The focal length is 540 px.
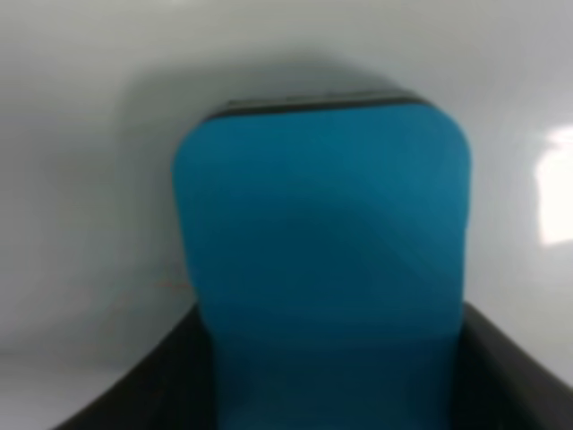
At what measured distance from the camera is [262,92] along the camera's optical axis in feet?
0.374

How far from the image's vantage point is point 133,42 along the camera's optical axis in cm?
10.9

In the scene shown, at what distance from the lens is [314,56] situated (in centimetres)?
11.2

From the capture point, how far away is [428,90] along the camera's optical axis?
116 millimetres

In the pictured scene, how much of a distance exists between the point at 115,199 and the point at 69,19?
0.037 meters

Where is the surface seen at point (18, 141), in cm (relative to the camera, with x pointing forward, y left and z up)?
(11.2, 5.6, 1.6)

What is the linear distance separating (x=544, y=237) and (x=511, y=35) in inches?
1.86

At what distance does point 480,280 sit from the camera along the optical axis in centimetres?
13.1

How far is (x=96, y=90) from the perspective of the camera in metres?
0.111

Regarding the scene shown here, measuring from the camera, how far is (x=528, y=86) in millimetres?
117

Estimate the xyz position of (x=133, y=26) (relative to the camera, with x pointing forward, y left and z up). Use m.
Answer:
(0.108, 0.031, 0.038)

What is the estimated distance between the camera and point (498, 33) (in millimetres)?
113

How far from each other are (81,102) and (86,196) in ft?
0.065

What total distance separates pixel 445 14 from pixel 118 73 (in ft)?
0.221

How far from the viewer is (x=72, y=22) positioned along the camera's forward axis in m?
0.107

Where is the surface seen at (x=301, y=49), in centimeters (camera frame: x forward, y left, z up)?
(11.2, -0.2, 3.5)

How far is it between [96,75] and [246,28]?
1.25 inches
